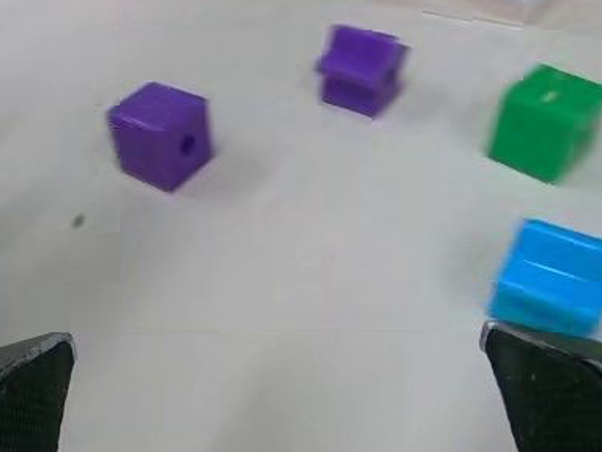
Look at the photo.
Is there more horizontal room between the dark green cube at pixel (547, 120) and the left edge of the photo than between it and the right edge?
yes
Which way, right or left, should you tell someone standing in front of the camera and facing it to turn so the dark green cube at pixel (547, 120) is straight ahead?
left
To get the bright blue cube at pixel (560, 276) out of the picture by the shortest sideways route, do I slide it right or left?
right
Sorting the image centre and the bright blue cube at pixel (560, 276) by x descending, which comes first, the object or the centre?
the object
